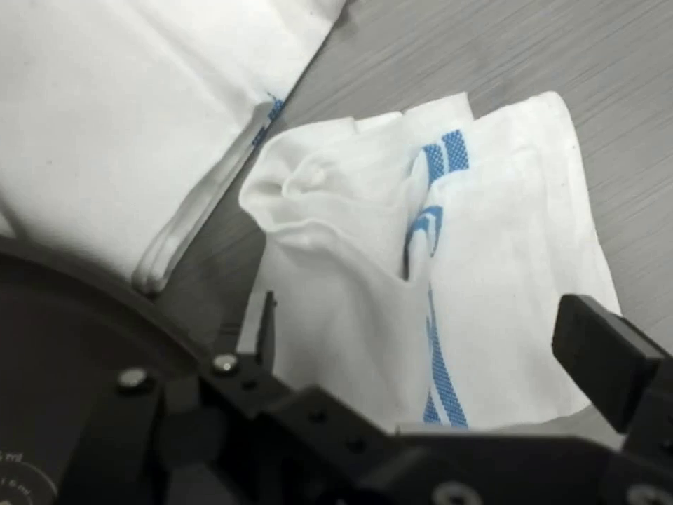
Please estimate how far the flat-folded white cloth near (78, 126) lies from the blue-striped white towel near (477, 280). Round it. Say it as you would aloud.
Nineteen centimetres.

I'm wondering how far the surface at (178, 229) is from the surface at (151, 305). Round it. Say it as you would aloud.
Four centimetres.

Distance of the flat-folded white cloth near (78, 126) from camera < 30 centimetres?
Yes.

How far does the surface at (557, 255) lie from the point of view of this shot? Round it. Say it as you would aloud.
Twenty-five centimetres.

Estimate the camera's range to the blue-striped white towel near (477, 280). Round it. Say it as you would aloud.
Twenty-four centimetres.

